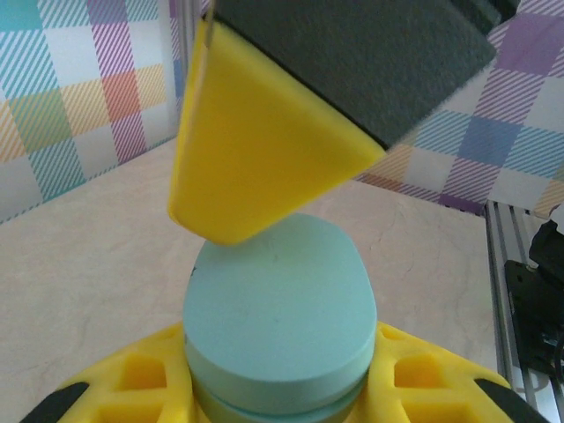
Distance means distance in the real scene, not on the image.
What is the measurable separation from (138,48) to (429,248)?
684 millimetres

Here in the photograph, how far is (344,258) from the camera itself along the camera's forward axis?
0.08 metres

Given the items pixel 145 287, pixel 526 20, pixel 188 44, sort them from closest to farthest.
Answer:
pixel 145 287 < pixel 526 20 < pixel 188 44

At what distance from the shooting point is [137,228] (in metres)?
0.55

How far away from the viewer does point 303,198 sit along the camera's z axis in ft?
0.21

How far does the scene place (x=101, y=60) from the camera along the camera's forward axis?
638mm

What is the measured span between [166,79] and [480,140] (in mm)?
699

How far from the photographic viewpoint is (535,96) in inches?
24.11

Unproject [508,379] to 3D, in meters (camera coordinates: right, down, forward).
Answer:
(0.260, 0.188, 0.386)

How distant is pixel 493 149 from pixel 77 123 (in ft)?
2.62

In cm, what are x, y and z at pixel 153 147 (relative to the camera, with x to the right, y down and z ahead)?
(-29.8, -15.7, 83.4)

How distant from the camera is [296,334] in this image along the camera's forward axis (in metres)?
0.06

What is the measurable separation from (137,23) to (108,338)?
24.13 inches

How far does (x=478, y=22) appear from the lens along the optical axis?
2.40 inches

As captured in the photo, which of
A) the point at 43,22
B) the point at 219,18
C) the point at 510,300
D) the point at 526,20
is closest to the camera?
the point at 219,18

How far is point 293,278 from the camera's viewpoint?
0.239 feet

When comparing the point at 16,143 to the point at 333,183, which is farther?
the point at 16,143

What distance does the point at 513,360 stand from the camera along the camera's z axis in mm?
406

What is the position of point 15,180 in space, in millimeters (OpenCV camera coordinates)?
(-421, -52, 551)

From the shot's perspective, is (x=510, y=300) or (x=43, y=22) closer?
(x=510, y=300)

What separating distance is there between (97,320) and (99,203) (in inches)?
10.26

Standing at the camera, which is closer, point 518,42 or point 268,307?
point 268,307

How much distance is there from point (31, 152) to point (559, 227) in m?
0.76
